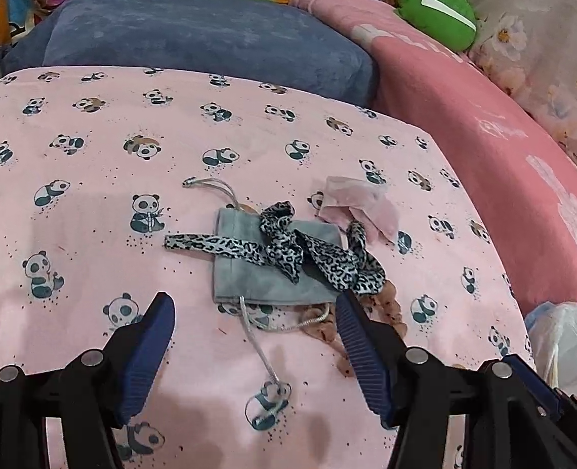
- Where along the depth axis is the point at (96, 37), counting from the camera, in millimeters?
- I'd say 354 mm.
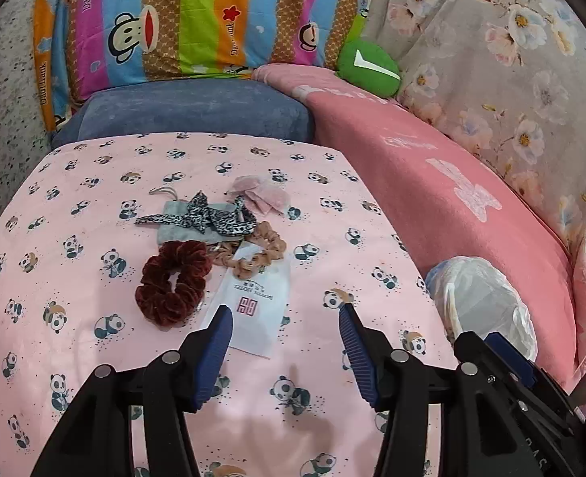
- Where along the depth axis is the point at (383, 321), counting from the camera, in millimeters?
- I'd say 247 mm.
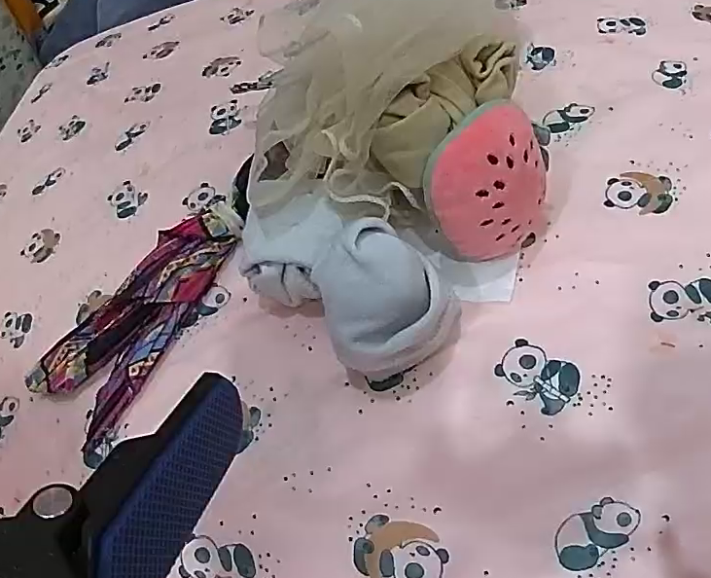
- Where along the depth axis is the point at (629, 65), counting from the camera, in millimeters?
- I'd say 329 mm.
